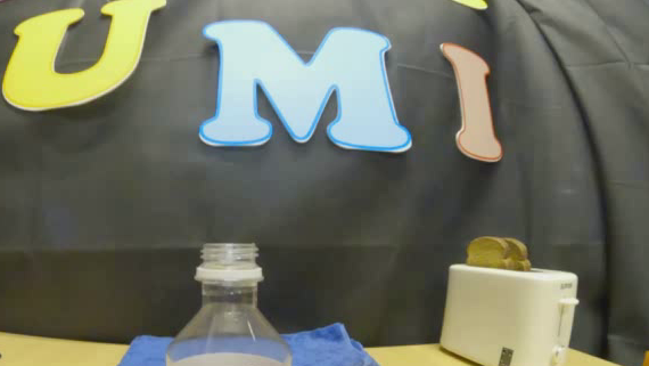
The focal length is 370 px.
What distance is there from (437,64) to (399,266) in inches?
20.37

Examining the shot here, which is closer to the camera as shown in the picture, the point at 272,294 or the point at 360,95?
the point at 272,294

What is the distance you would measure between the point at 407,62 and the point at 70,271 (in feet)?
2.666

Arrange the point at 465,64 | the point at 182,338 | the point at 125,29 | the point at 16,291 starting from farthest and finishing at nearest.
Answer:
the point at 465,64
the point at 125,29
the point at 16,291
the point at 182,338

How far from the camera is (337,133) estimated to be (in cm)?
65.5

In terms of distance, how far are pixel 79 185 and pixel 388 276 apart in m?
0.574

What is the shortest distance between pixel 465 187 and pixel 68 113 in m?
0.770

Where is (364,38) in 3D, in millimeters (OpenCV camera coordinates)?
(107, -359, 738)

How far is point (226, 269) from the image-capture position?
0.154m

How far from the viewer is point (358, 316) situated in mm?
602

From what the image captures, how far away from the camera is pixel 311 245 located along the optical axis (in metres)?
0.601

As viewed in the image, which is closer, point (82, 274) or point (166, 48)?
point (82, 274)

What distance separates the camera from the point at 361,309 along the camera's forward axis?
23.82 inches

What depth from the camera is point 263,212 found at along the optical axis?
59.1cm

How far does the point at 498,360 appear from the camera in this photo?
451mm

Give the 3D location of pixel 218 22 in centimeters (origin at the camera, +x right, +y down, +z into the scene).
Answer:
(-18.3, -38.7, 66.6)

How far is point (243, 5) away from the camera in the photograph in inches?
27.36

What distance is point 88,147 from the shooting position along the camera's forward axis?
1.765 feet

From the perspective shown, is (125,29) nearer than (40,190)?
No

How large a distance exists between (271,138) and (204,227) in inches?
8.19

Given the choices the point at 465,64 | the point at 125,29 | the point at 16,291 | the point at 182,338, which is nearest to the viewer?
the point at 182,338

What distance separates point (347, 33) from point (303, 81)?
19.0cm

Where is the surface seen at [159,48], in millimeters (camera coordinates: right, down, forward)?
(-288, -317, 621)
